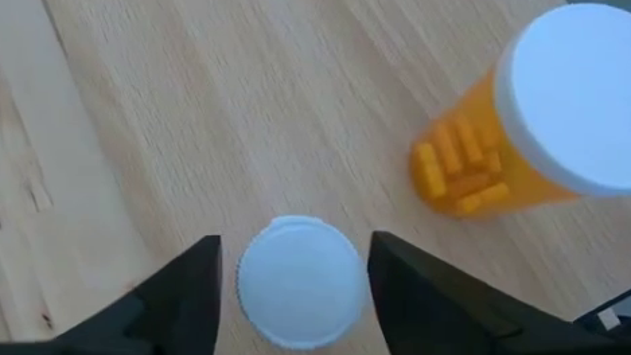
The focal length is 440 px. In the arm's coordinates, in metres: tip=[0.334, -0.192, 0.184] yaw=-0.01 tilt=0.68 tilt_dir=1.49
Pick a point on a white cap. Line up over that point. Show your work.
White cap: pixel (303, 283)
Spot straight below the gripper: (300, 252)
Gap right in the image: about -0.003 m
Gap up in the image: about -0.008 m
Image right, in the arm's axes = (cos(yaw), sin(yaw)) = (cos(-0.01), sin(-0.01)) = (1.000, -0.010)
Image up, in the arm's axes = (-sin(yaw), cos(yaw)) = (0.010, 1.000)
Move = gap right * image right + gap up * image up = -0.003 * (1.000, -0.010) + (-0.008) * (0.010, 1.000) = (-0.003, -0.008) m
Target = tip + move = (0.334, -0.192) + (-0.003, -0.008) = (0.331, -0.200) m
Distance to move = sqrt((-0.003)^2 + (-0.008)^2) = 0.009 m
Already lined up (within 0.02 m)? 0.009 < 0.02, so yes
